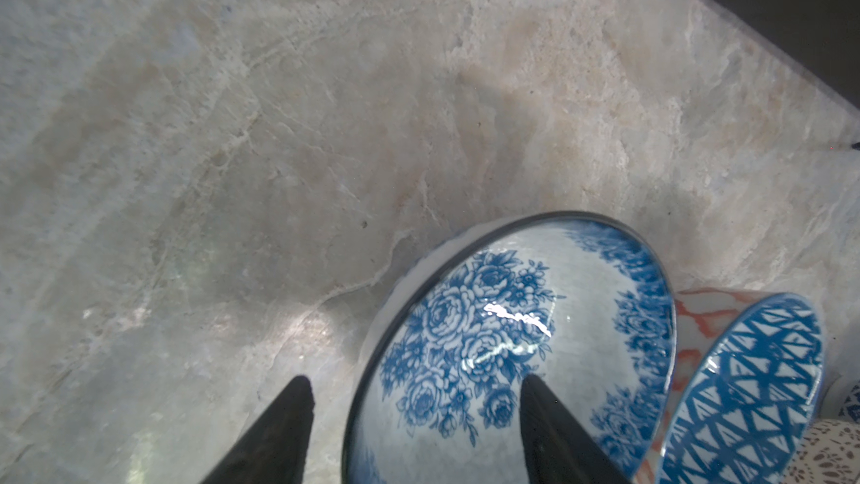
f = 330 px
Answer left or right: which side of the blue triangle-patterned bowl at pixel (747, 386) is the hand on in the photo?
left
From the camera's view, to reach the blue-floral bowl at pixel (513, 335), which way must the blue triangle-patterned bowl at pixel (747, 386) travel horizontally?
left
